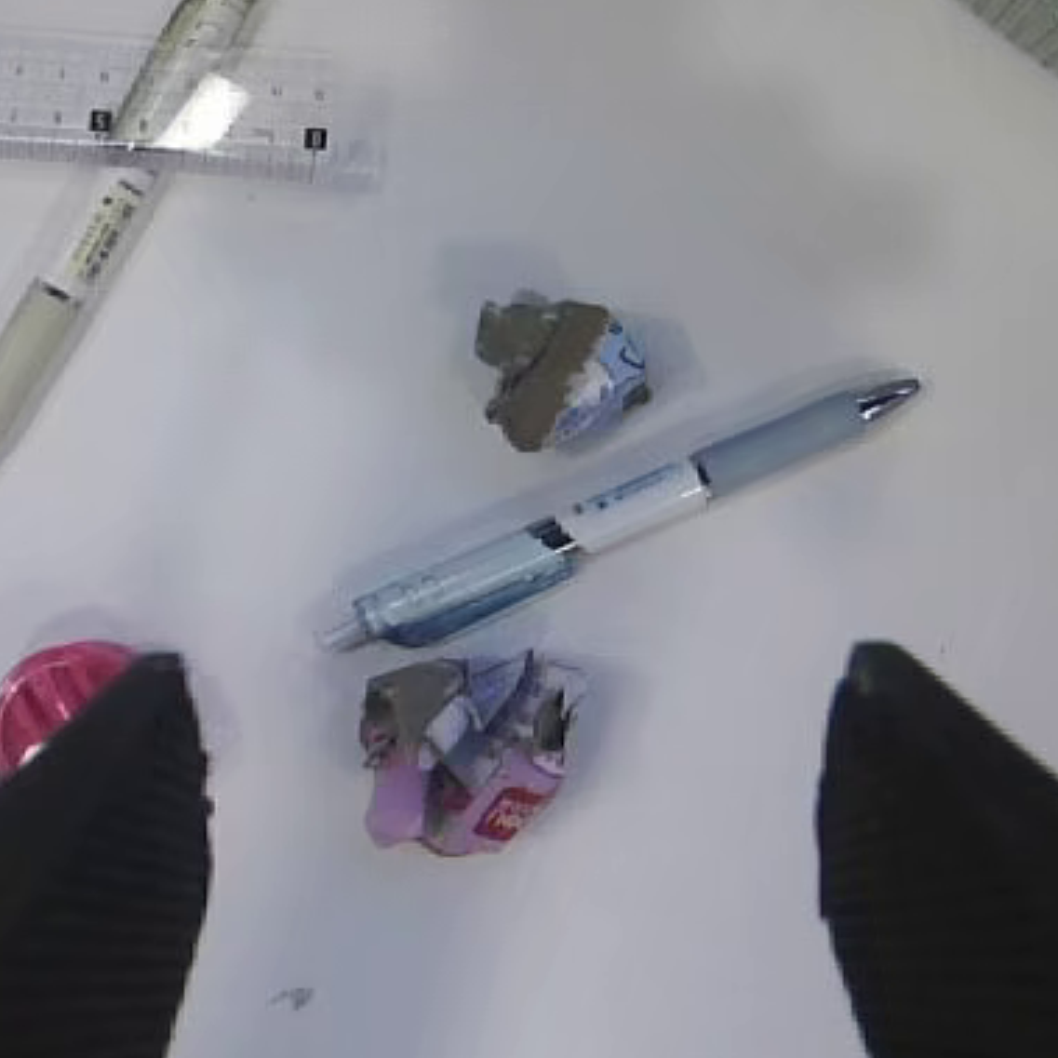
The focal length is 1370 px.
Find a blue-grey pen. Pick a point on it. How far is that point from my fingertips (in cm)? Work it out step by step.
Where the fingertips would meet: pixel (502, 686), depth ≈ 12.1 cm
Blue-grey pen: pixel (459, 593), depth ≈ 30.8 cm
Ahead = object depth - fingertip depth = 30.8 - 12.1 = 18.7 cm
Right of the fingertips ≈ -1.2 cm
Down from the fingertips ≈ 1.8 cm
Straight-line distance = √(ahead² + right² + down²) = √(18.7² + (-1.2)² + 1.8²) = 18.8 cm
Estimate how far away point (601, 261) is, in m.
0.326
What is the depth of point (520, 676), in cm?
29.9
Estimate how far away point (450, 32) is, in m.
0.333
